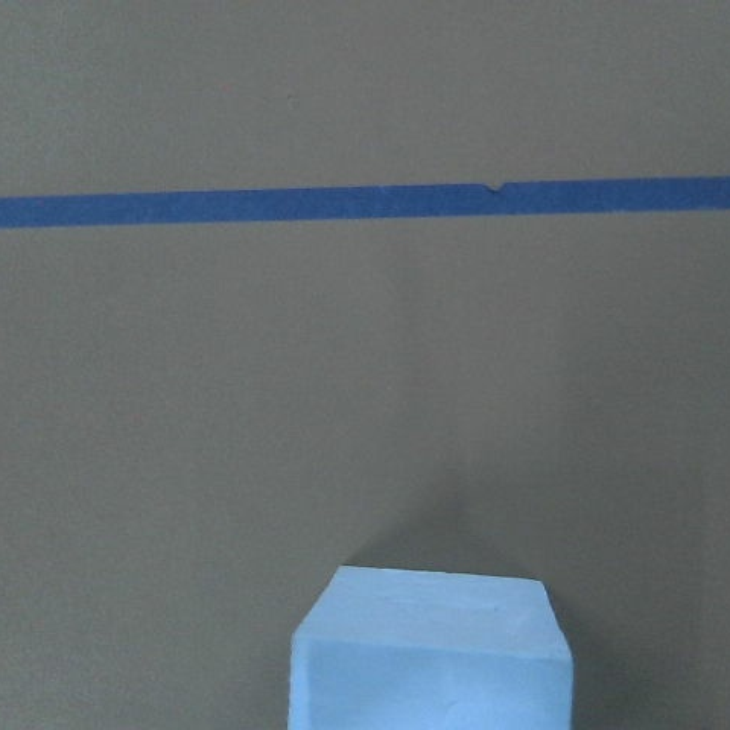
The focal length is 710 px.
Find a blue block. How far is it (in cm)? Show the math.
Location: (397, 650)
Opposite edges: (292, 647), (568, 647)
Size in pixels = 568 - 292 = 276 px
True size: about 6.0 cm
Distance = focal length * true size / size in pixels = 710 * 6.0 / 276 = 15.4 cm
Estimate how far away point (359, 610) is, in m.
0.171
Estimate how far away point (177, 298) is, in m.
0.225
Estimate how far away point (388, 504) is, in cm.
21.8
